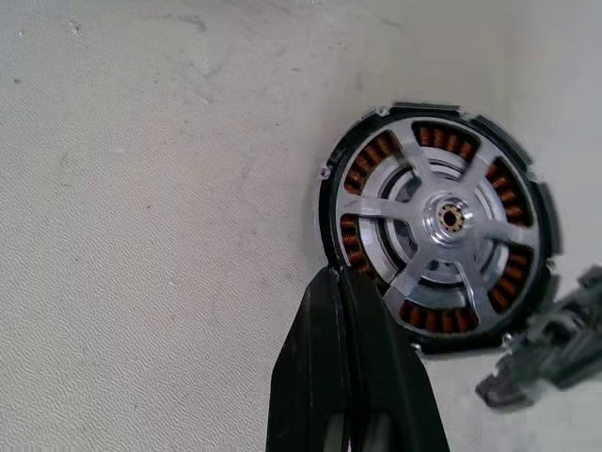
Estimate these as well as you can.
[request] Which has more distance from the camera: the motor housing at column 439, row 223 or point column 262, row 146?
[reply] point column 262, row 146
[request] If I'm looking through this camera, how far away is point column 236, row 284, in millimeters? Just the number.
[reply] 140
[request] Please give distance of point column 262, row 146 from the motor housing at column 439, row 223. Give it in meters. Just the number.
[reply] 0.076
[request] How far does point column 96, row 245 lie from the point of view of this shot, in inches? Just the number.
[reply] 5.2
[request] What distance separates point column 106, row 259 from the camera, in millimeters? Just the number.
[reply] 131
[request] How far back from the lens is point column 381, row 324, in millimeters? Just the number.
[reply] 73
